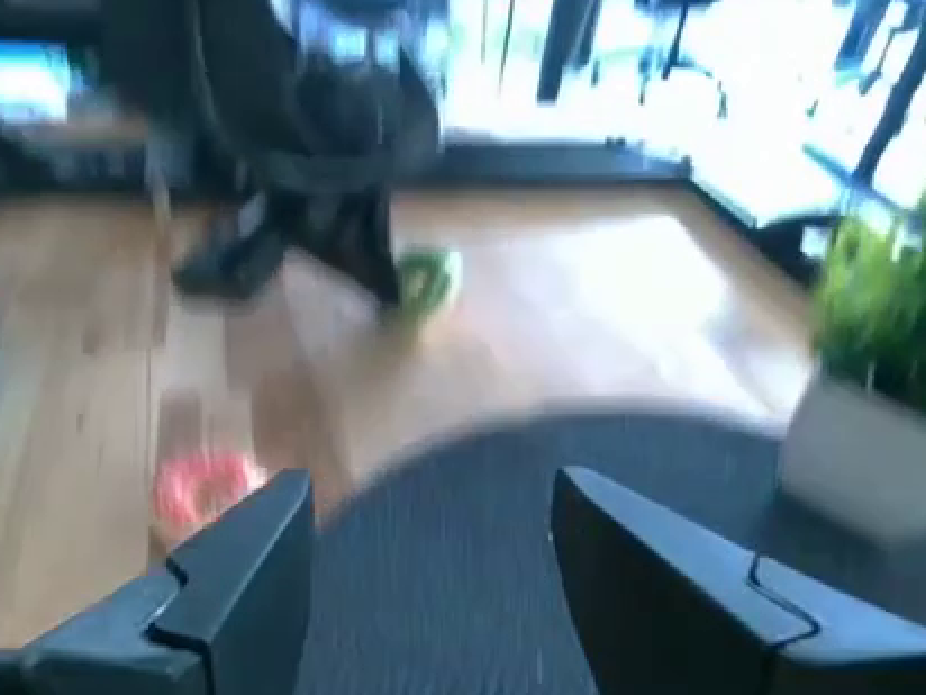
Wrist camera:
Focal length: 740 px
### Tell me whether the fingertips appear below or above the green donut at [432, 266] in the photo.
Below.

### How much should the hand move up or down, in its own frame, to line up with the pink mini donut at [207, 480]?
8.9 cm down.

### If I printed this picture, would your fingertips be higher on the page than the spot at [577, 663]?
Yes.

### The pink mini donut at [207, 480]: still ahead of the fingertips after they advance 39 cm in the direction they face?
No.

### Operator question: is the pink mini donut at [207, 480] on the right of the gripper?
No.

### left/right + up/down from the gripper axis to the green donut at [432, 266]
2.2 cm right; 3.8 cm down.

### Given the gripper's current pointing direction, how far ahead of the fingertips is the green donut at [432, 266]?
~33.1 cm.

